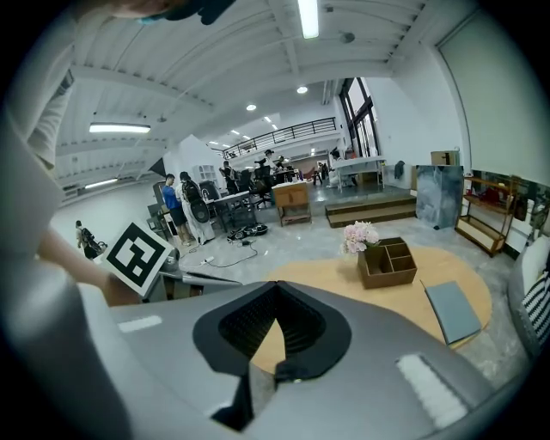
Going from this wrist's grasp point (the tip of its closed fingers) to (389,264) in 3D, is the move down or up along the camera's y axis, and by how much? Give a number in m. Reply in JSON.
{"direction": "down", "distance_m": 0.109}

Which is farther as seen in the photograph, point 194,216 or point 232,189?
point 232,189

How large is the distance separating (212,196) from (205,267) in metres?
2.290

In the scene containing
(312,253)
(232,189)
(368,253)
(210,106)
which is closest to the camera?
(368,253)

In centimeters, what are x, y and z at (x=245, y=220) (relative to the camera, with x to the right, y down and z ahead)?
(-71.4, 4.3, 290.3)

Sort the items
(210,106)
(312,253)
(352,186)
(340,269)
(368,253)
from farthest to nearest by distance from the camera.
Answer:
1. (352,186)
2. (210,106)
3. (312,253)
4. (340,269)
5. (368,253)

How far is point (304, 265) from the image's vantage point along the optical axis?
1.977ft

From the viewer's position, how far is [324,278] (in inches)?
19.37

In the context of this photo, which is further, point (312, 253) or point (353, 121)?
point (353, 121)

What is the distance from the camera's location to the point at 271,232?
7.351 feet

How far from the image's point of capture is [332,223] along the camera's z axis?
71.86 inches

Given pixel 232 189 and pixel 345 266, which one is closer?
pixel 345 266

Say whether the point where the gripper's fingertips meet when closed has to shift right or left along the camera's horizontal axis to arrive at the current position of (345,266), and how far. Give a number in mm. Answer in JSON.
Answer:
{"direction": "right", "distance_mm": 309}

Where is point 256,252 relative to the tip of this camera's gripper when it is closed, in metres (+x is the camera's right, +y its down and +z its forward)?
(-0.265, 0.400, 1.596)

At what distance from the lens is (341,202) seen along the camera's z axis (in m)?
2.228

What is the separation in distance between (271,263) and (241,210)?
178.7cm

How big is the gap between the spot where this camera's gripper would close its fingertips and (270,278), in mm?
521

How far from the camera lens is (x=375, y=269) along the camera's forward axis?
1.465 ft

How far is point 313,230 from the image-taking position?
1930 millimetres

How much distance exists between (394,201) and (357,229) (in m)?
2.101

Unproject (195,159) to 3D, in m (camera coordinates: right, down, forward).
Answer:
(-2.805, -2.045, 3.840)

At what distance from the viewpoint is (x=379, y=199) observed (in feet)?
6.250

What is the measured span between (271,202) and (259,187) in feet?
1.523

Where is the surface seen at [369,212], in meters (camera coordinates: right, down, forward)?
(1.443, -0.092, 1.785)

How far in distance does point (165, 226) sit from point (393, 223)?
17.852 feet

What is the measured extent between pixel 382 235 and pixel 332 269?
51.98 inches

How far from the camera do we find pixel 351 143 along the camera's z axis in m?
4.784
